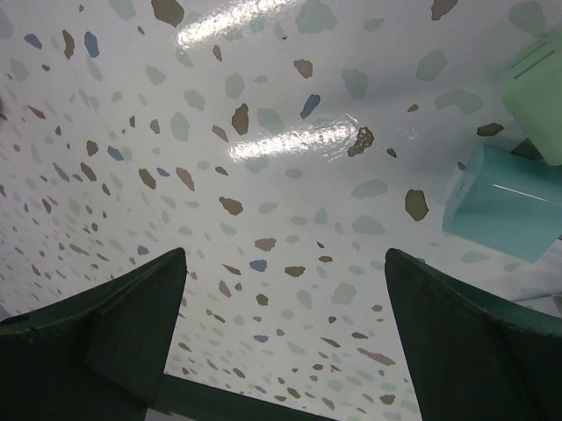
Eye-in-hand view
Prompt: which one is more distant the spot at pixel x=484, y=132 or the spot at pixel x=368, y=300
Use a full sentence.
Response: Of the spot at pixel x=484, y=132 and the spot at pixel x=368, y=300, the camera is farther from the spot at pixel x=368, y=300.

Prompt: Depth of the spot at pixel x=336, y=397 from the viewer? Use a full sentence.
Response: The picture puts the spot at pixel x=336, y=397 at a depth of 13.7 in.

Prompt: whats closer to the camera the spot at pixel x=10, y=295 or the spot at pixel x=483, y=217
Use a full sentence.
Response: Measured from the camera, the closer of the spot at pixel x=10, y=295 and the spot at pixel x=483, y=217 is the spot at pixel x=483, y=217.

